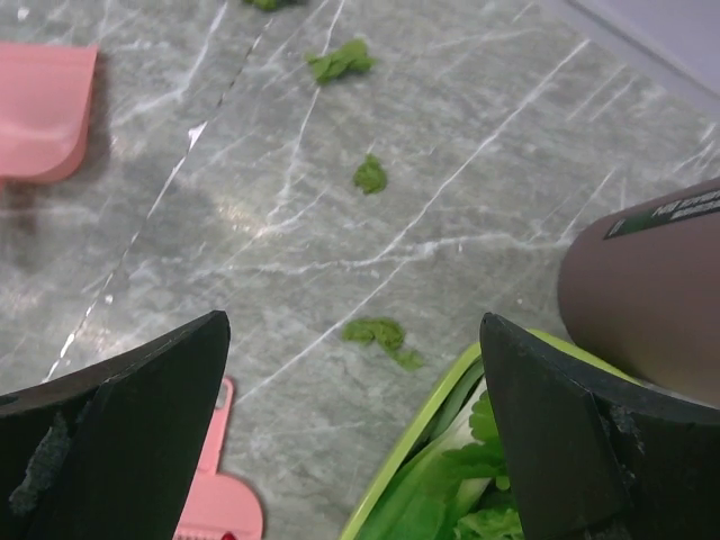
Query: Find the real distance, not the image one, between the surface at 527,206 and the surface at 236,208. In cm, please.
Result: 27.2 cm
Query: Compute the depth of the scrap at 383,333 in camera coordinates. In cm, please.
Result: 39.5 cm
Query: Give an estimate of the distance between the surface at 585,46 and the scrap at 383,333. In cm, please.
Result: 35.3 cm
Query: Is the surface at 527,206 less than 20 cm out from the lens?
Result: no
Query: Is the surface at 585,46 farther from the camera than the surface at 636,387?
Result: yes
